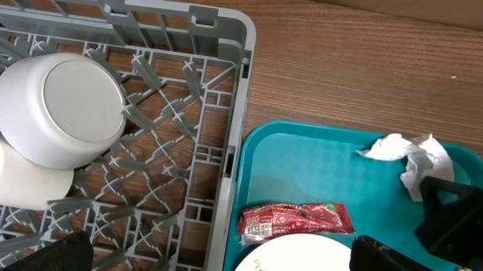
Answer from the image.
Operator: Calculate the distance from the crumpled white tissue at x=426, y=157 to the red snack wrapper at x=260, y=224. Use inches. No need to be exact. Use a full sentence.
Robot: Measured in 3D, the distance from the crumpled white tissue at x=426, y=157 to the red snack wrapper at x=260, y=224 is 9 inches.
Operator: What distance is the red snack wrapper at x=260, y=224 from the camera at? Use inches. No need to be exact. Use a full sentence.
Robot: As far as I can tell, the red snack wrapper at x=260, y=224 is 12 inches from the camera.
